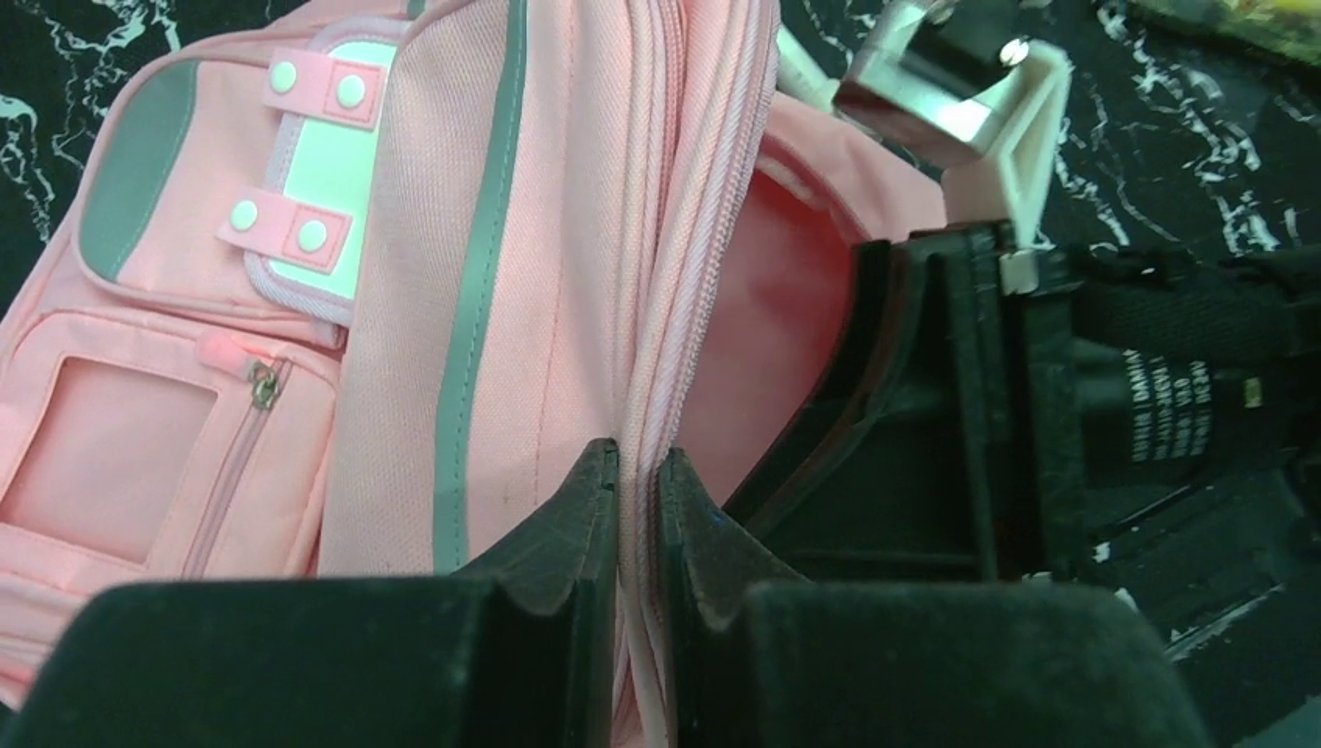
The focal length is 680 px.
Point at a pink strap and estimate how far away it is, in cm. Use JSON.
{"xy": [323, 86], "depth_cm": 27.9}
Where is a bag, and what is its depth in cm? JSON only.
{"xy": [337, 240], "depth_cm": 26.8}
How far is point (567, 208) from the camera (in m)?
0.166
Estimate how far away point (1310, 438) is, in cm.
16.0
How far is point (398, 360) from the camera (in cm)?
18.1
